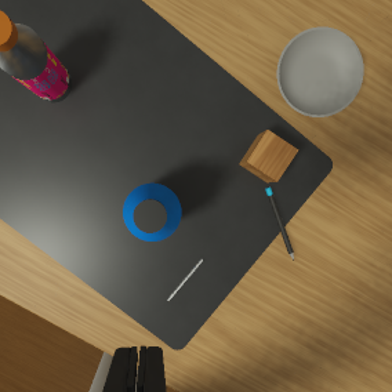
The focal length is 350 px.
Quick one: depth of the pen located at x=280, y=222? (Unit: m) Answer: about 0.474 m
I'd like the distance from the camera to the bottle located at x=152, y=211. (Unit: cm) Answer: about 30.4 cm
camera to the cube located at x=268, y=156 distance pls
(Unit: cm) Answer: about 43.2 cm
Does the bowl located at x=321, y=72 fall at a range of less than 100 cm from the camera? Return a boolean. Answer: true
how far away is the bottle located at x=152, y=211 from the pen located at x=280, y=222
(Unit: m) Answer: about 0.228 m
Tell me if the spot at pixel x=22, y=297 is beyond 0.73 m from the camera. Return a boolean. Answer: false
